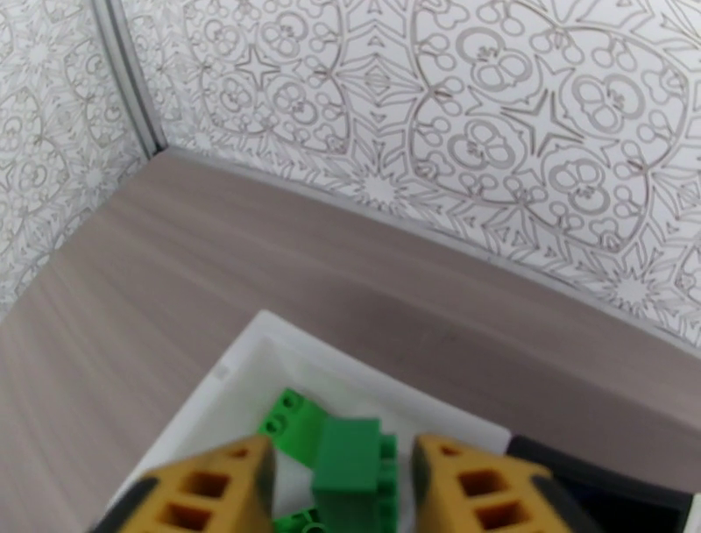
Q1. Determine how far the end effector tips are from the small green studded plastic brick at column 293, row 422. Answer in a sentence.
A1. The fingertips are 9.3 centimetres from the small green studded plastic brick at column 293, row 422.

Q2. I need to line up with the small green lego at column 305, row 521. How far sideways? Tell me briefly.
A2. Maybe 2.3 centimetres to the left.

Q3. How far does the TCP still need to travel forward to reach the level of the small green lego at column 305, row 521? Tell me briefly.
A3. 1.6 centimetres ahead.

Q4. vertical offset, wrist-cam image, gripper line to the small green lego at column 305, row 521
Answer in a sentence.
A4. Jog 9.2 centimetres down.

